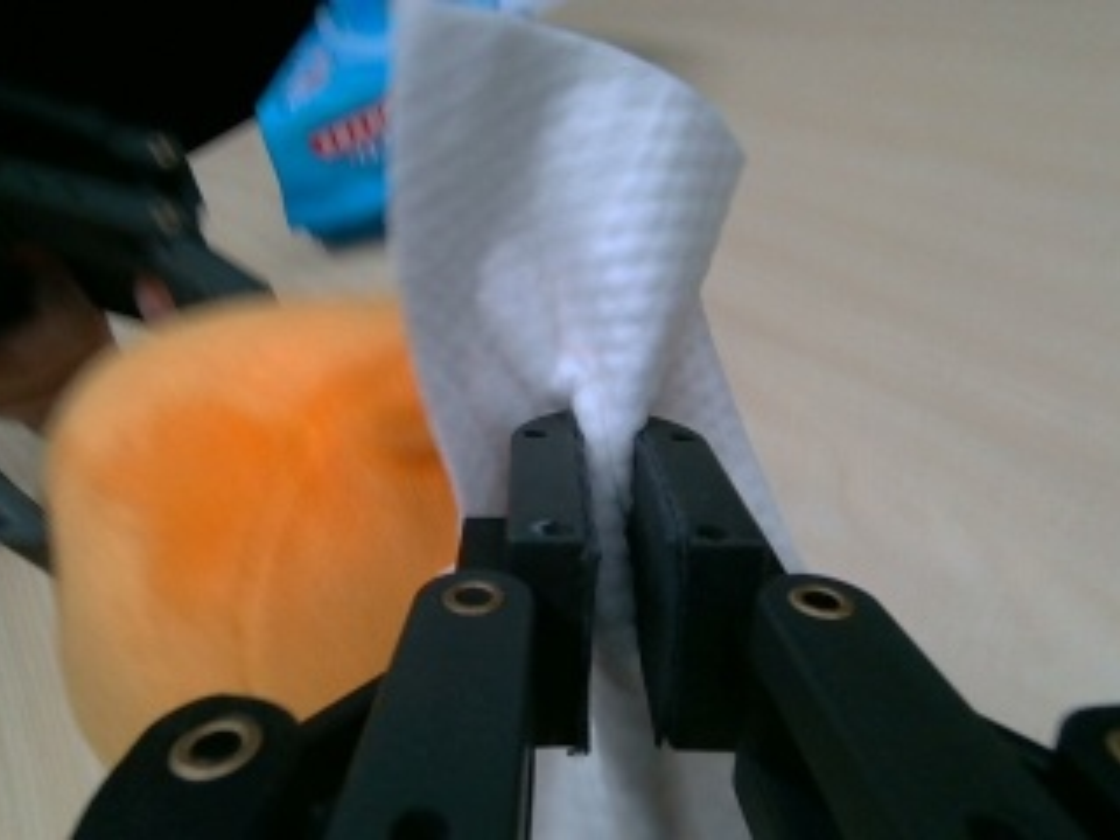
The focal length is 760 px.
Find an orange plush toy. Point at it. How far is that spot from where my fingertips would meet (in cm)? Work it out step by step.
Where the fingertips would meet: pixel (583, 479), depth ≈ 11.2 cm
Orange plush toy: pixel (253, 516), depth ≈ 11.9 cm
Forward = object depth − fingertip depth = 11.9 − 11.2 = 0.7 cm
Right of the fingertips ≈ -5.1 cm
Down from the fingertips ≈ 0.6 cm
Straight-line distance = √(forward² + right² + down²) = √(0.7² + (-5.1)² + 0.6²) = 5.2 cm
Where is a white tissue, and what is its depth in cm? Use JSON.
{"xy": [565, 166], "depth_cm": 10.2}
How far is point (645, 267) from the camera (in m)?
0.101
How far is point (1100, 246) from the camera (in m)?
0.239
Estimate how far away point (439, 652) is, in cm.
6.2
